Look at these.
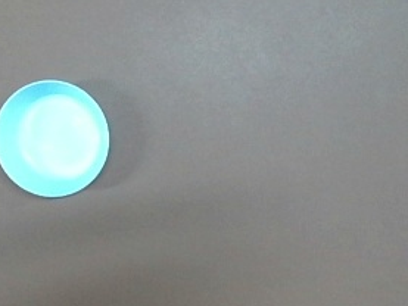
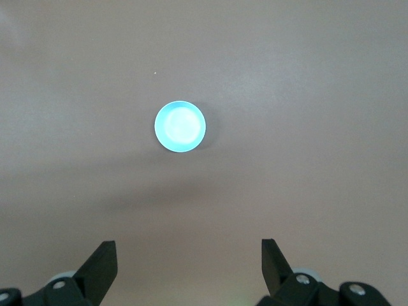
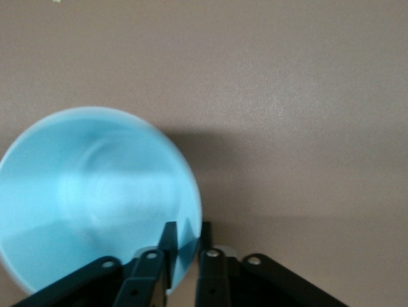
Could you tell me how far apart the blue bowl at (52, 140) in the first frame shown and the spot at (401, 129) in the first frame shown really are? I'd say 37cm.
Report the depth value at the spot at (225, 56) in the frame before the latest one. It's 58cm away.
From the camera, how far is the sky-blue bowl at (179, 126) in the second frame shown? About 60cm.
